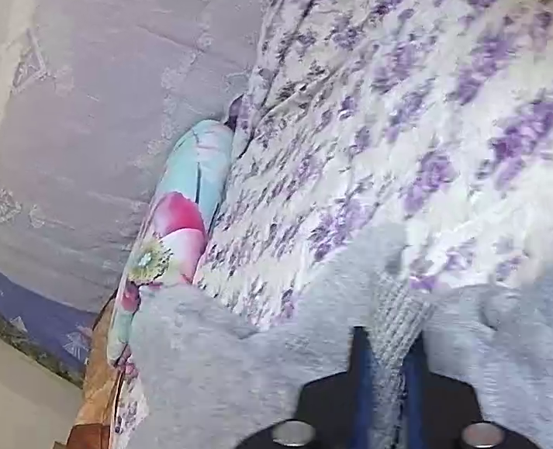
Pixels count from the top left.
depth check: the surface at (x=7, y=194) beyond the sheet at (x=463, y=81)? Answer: Yes
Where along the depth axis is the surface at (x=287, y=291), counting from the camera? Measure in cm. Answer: 37.7 cm
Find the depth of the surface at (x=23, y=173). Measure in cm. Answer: 118.9 cm
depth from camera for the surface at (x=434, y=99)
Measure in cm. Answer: 30.3 cm
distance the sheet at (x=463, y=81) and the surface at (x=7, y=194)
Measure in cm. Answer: 132.3 cm
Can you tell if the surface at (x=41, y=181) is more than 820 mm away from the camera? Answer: Yes
